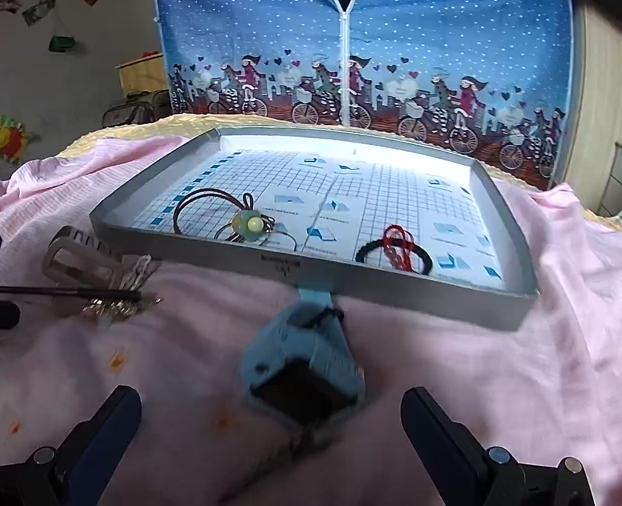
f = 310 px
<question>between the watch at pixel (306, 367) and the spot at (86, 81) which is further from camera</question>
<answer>The spot at (86, 81)</answer>
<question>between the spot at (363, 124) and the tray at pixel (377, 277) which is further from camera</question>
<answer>The spot at (363, 124)</answer>
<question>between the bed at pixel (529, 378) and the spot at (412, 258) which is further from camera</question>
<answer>The spot at (412, 258)</answer>
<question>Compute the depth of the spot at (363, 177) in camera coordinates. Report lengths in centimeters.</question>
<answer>33.1 centimeters</answer>
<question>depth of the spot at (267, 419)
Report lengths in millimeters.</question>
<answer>118 millimeters</answer>
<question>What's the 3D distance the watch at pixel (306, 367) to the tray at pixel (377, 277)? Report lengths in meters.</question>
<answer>0.078 meters</answer>
